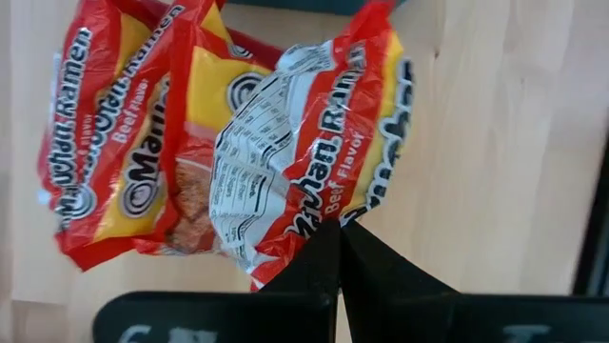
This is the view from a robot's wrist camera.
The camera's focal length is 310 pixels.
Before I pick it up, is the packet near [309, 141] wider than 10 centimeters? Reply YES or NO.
NO
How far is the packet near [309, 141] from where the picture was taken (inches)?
The depth is 4.0 inches.
